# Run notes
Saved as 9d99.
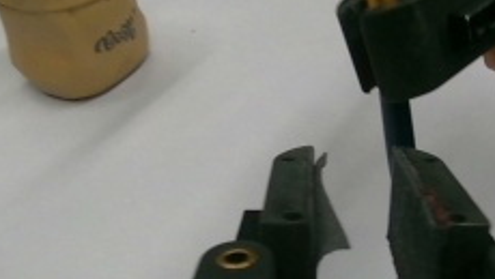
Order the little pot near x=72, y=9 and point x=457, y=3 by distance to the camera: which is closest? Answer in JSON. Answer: {"value": "point x=457, y=3"}
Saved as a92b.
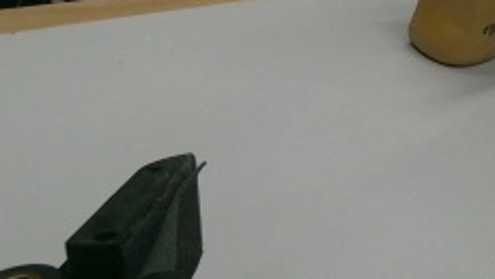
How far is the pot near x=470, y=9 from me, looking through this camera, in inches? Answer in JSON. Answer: {"value_in": 13}
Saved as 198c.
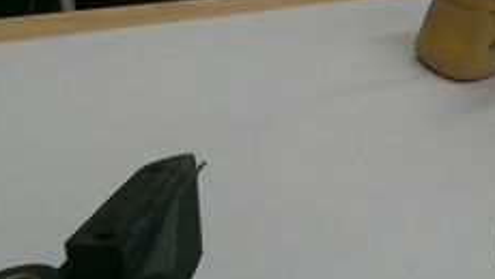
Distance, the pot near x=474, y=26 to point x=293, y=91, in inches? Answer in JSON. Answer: {"value_in": 6}
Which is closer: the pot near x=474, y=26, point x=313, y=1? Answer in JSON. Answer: {"value": "pot near x=474, y=26"}
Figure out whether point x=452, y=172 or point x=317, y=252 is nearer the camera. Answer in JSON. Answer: {"value": "point x=317, y=252"}
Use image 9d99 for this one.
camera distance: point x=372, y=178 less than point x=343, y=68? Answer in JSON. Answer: {"value": true}
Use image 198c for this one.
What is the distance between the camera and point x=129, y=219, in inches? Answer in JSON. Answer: {"value_in": 3}
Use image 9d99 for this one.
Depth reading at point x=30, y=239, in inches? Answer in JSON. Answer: {"value_in": 9}
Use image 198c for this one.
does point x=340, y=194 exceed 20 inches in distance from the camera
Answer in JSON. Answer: {"value": false}
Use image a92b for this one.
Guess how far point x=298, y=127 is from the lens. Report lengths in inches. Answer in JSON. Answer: {"value_in": 12}
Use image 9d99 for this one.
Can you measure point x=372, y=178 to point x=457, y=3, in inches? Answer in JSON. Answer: {"value_in": 6}
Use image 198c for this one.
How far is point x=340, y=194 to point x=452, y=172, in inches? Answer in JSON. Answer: {"value_in": 3}
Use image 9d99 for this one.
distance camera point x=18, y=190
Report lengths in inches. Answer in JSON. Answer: {"value_in": 10}
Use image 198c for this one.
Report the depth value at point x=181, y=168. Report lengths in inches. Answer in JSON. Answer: {"value_in": 4}
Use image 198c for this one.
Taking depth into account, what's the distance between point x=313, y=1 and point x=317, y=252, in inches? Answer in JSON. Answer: {"value_in": 16}
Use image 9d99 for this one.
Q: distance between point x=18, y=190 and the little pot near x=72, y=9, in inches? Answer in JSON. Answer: {"value_in": 4}
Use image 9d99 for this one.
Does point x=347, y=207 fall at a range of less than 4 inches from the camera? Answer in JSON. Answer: {"value": false}
